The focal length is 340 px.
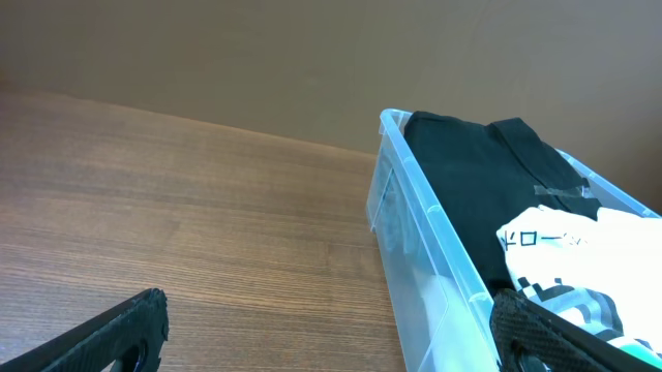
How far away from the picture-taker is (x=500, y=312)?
9.1 cm

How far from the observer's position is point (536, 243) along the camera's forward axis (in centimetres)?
24.1

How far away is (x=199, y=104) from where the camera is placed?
1.895 feet

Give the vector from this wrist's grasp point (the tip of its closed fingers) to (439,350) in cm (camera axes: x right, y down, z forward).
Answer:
(7.4, 7.8, 13.3)

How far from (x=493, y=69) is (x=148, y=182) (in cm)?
55.9

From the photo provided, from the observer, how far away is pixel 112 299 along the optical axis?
0.266 meters

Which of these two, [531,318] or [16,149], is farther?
[16,149]

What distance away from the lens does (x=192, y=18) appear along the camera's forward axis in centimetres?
50.7

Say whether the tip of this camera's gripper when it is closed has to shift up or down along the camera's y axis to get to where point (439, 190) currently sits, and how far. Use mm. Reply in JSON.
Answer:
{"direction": "up", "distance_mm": 30}

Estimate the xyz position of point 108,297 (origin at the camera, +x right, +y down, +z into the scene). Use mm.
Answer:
(-180, 88, 267)

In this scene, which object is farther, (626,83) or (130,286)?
(626,83)

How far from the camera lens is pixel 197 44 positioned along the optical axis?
20.75 inches

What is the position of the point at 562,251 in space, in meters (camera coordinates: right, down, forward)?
(0.163, 0.046, 0.236)

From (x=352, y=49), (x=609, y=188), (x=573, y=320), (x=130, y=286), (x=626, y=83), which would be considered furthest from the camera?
(x=626, y=83)

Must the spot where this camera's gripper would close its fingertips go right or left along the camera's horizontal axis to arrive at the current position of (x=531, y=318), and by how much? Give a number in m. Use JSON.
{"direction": "right", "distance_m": 0.046}

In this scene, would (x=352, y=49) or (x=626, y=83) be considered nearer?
(x=352, y=49)

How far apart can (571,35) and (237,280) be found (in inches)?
24.79

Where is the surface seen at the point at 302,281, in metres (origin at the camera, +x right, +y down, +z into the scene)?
(-0.030, 0.093, 0.331)

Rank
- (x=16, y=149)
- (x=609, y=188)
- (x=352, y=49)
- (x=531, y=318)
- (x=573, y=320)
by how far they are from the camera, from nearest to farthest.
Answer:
(x=531, y=318) < (x=573, y=320) < (x=609, y=188) < (x=16, y=149) < (x=352, y=49)

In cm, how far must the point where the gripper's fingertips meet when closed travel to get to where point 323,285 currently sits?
24.6

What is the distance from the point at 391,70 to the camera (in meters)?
0.562

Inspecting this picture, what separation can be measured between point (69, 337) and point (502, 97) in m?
0.665

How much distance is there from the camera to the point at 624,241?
0.268m

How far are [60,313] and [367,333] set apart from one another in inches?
9.50

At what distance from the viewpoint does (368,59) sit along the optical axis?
55.1 cm

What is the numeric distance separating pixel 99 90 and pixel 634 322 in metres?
0.717

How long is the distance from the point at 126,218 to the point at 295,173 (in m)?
0.234
